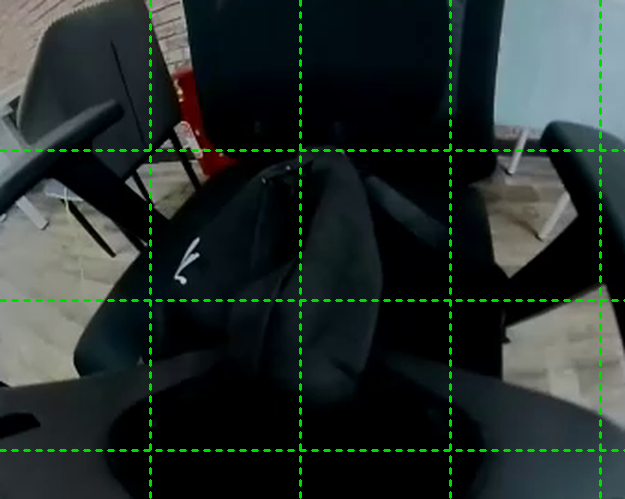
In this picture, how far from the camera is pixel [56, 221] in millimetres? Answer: Around 1295 millimetres.
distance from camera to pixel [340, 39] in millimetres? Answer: 286 millimetres.
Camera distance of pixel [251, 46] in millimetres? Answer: Maybe 317 millimetres.
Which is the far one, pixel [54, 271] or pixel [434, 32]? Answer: Probably pixel [54, 271].
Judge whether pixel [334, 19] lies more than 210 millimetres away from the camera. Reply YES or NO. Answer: YES
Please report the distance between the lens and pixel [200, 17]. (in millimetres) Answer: 301 millimetres or so.
